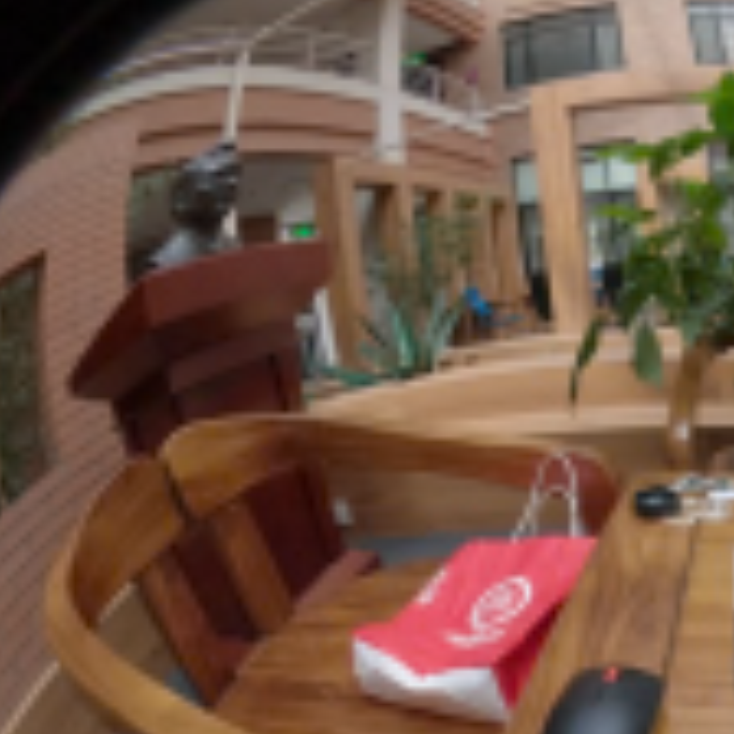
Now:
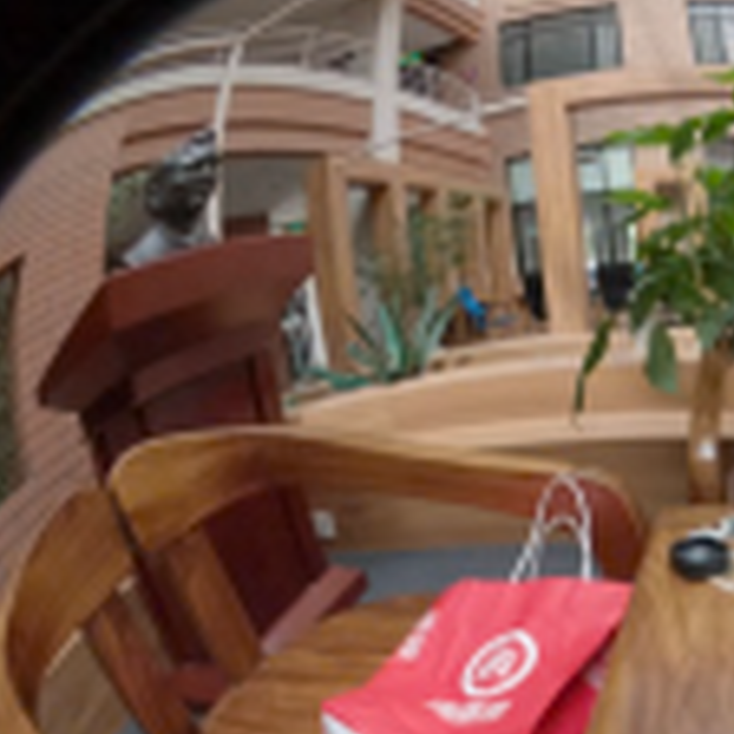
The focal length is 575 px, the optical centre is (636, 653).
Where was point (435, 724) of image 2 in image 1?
[447, 646]
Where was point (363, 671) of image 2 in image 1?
[386, 613]
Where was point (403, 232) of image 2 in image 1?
[409, 233]
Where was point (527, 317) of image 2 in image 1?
[534, 317]
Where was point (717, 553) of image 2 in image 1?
[670, 500]
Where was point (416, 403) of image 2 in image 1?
[426, 398]
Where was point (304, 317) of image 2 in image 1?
[315, 317]
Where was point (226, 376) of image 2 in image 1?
[251, 371]
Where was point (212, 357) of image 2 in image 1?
[239, 353]
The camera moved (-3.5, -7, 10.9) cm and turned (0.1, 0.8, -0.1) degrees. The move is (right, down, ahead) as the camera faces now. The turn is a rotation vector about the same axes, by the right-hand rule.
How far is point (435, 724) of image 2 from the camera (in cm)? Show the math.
In image 1: (447, 646)
Lens distortion: too large to triangulate
Estimated depth ≈ 49.9 cm
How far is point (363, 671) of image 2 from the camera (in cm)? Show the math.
In image 1: (386, 613)
Lens distortion: too large to triangulate
Estimated depth ≈ 65.4 cm
